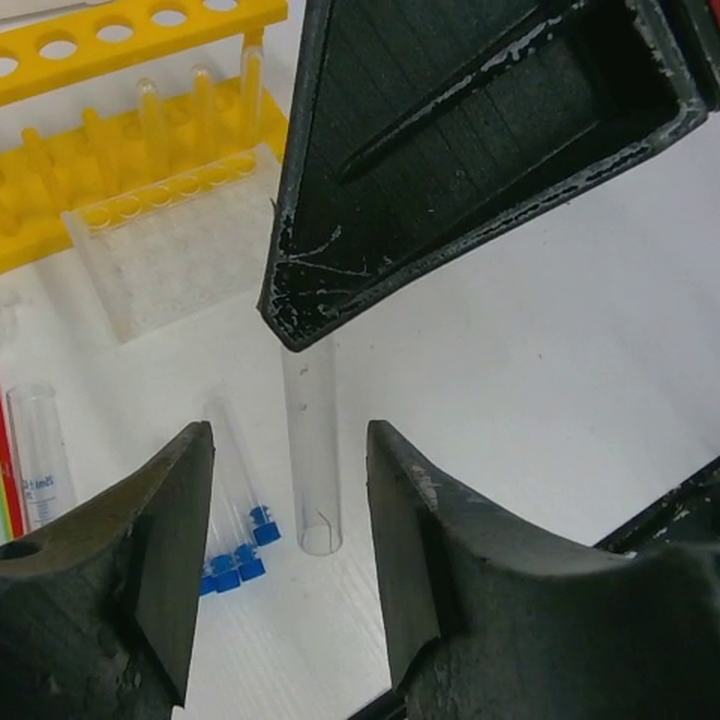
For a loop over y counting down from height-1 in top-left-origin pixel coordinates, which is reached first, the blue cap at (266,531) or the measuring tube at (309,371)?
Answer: the blue cap
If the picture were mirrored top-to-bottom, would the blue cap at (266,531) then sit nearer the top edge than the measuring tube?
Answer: yes
